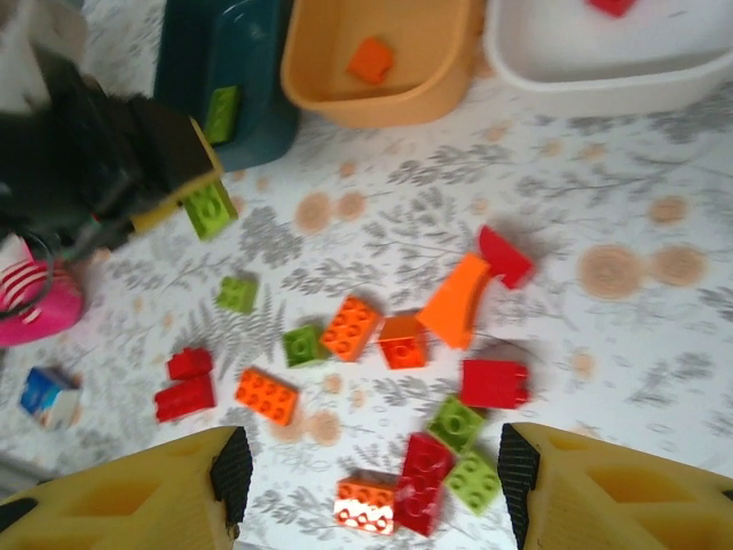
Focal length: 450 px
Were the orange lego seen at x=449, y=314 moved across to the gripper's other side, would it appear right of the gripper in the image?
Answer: No.
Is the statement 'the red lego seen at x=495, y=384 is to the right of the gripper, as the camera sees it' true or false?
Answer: True.
